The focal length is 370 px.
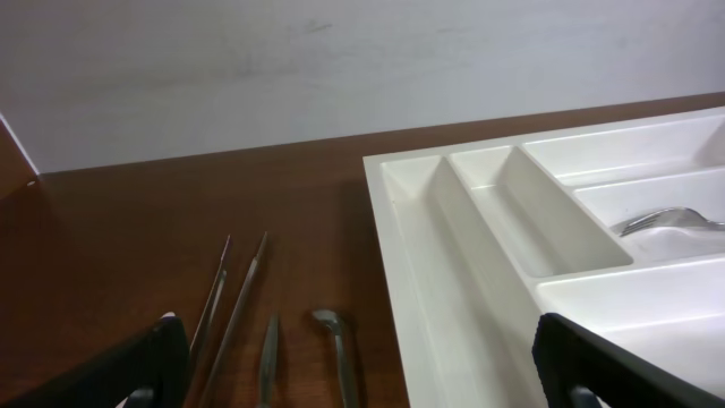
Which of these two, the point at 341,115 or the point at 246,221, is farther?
the point at 341,115

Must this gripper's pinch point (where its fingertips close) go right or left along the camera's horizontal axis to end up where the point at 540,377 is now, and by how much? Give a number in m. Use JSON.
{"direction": "right", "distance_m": 0.046}

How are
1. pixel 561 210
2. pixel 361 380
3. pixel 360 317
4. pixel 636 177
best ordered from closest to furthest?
pixel 361 380, pixel 360 317, pixel 561 210, pixel 636 177

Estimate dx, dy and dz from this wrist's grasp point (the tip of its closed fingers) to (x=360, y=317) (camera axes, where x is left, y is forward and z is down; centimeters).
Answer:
(0.1, 20.4, 5.8)

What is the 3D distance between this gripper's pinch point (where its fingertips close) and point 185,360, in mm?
46

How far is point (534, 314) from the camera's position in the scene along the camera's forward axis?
23.9cm

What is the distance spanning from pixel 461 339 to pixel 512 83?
45.5 centimetres

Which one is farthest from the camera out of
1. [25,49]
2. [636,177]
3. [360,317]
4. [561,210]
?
[25,49]

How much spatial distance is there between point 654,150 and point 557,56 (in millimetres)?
217

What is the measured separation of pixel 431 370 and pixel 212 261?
26.5 cm

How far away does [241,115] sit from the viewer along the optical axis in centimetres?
58.2

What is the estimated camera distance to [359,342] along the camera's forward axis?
10.97 inches

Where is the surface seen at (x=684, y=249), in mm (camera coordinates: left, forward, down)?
(-281, 318, 39)

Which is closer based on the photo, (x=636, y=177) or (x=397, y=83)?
(x=636, y=177)

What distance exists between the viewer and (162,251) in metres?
0.401

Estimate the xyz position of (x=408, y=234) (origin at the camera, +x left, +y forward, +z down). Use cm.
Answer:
(-4.6, 38.4, 3.0)

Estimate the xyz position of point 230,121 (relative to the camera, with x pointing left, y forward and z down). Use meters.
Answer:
(0.213, 0.586, -0.133)

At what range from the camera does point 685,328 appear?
0.259 metres

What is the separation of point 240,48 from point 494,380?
525mm

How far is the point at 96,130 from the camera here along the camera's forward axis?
578 mm

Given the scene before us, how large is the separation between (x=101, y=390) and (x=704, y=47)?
0.816m

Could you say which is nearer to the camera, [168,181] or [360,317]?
[360,317]

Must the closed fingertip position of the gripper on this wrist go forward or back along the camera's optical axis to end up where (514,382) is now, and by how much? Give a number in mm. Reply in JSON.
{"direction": "forward", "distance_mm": 145}

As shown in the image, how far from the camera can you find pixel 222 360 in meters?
0.278

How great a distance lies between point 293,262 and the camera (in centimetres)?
36.4

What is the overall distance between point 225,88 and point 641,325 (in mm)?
574

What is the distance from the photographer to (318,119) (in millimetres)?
593
